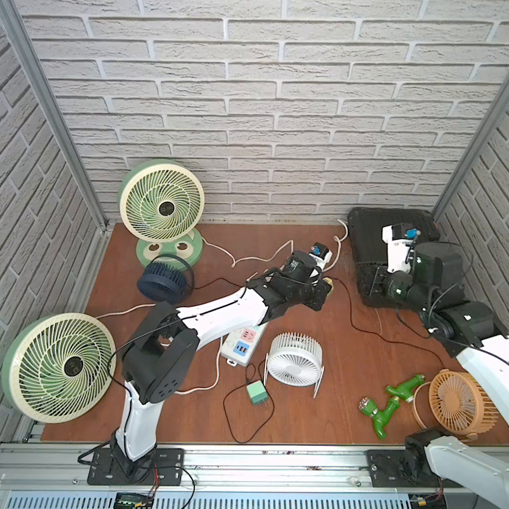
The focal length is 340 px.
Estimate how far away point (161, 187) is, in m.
0.903
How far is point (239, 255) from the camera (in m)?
1.128
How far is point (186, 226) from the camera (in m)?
1.014
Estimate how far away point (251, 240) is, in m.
1.192
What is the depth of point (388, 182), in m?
1.135
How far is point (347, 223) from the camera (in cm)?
119.2
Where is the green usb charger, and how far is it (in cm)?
(257, 388), 85.0 cm
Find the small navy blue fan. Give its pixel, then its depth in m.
(158, 283), 0.920 m
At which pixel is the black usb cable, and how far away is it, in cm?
(246, 385), 84.9 cm
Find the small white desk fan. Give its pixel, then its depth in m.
(295, 358), 0.787 m
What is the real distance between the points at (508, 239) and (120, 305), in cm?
107.5
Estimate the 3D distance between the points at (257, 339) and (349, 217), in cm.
54.0
